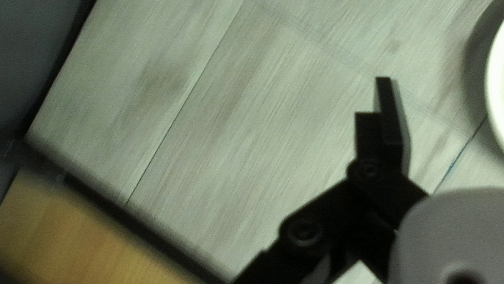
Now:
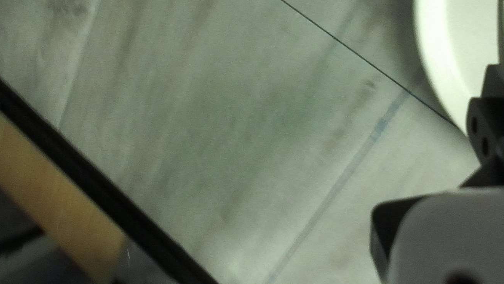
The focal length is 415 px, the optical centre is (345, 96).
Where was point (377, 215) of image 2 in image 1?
on the gripper
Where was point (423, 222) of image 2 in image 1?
on the gripper
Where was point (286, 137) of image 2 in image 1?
hidden
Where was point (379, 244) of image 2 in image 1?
on the gripper
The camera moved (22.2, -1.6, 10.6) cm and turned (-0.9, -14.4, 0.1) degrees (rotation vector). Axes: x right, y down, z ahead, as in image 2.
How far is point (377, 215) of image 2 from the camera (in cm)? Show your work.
In image 1: it moves with the camera, so can't triangulate
Depth ≈ 10.2 cm
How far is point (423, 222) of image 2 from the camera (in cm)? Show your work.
In image 1: it moves with the camera, so can't triangulate
Depth ≈ 7.6 cm
